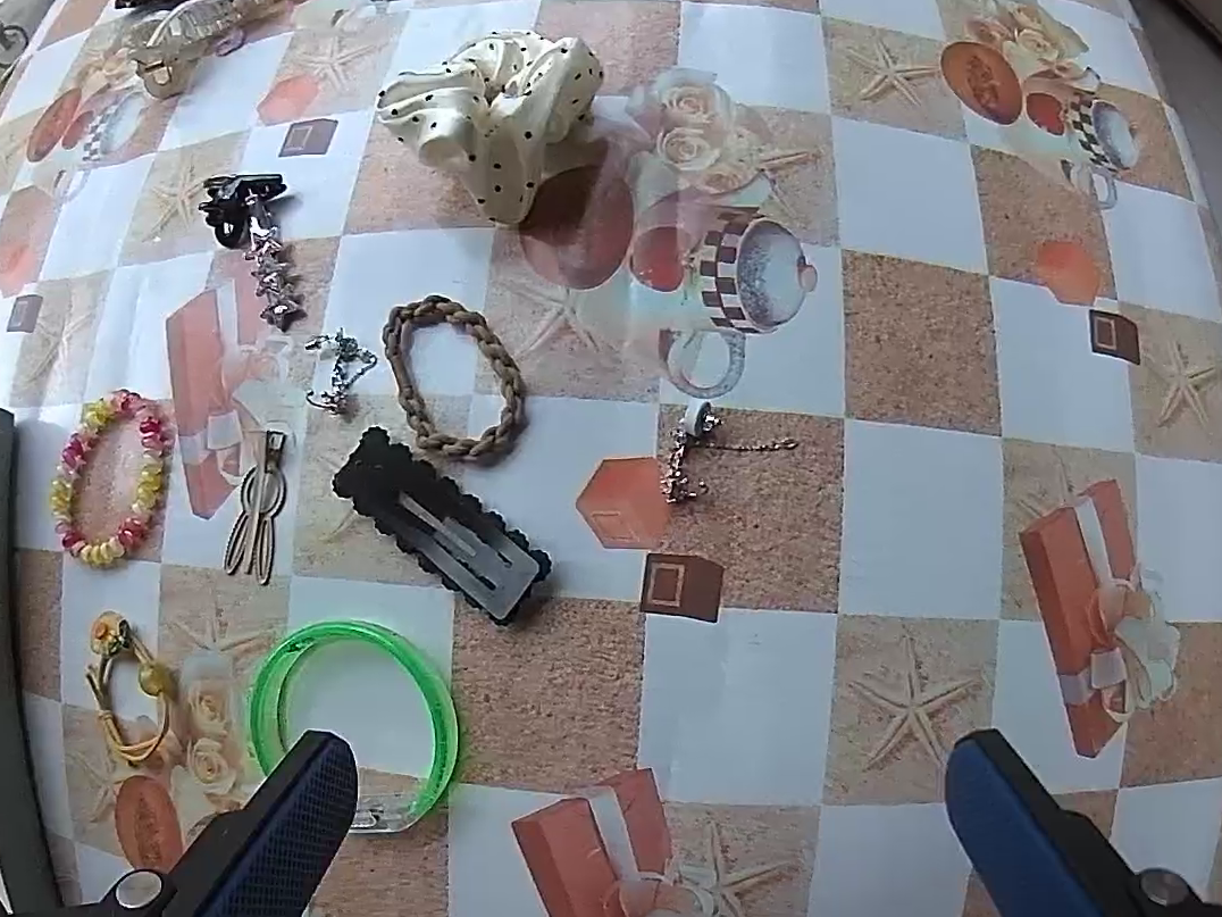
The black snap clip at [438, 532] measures 2.9 centimeters across.
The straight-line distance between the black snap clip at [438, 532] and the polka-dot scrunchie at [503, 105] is 14.7 centimeters.
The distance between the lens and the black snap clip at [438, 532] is 22.7 centimeters.
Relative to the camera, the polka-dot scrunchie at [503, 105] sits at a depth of 19.7 centimeters.
